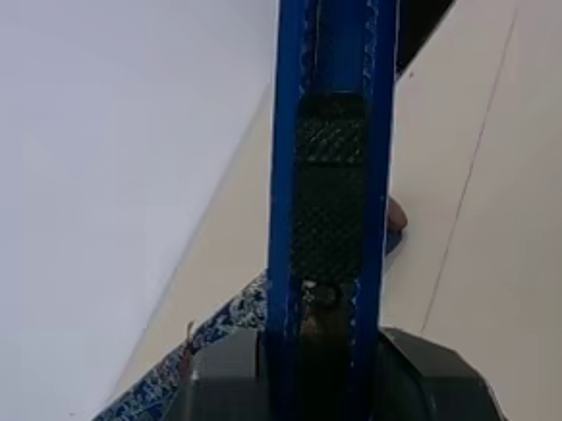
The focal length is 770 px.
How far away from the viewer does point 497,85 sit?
0.520 m

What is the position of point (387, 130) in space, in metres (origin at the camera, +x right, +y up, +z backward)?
(0.012, 0.009, -0.087)

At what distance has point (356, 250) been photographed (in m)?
0.087

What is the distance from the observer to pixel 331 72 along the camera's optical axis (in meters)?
0.087

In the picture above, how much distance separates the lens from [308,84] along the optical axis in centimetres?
8.8

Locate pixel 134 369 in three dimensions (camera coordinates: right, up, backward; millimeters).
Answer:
(-124, -134, -631)

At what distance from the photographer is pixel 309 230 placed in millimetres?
87

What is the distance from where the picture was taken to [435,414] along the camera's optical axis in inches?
2.80

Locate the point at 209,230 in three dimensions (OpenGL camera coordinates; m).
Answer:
(-0.069, -0.020, -0.737)

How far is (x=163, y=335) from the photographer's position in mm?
646

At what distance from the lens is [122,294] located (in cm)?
66.8

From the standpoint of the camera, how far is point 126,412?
54.4cm
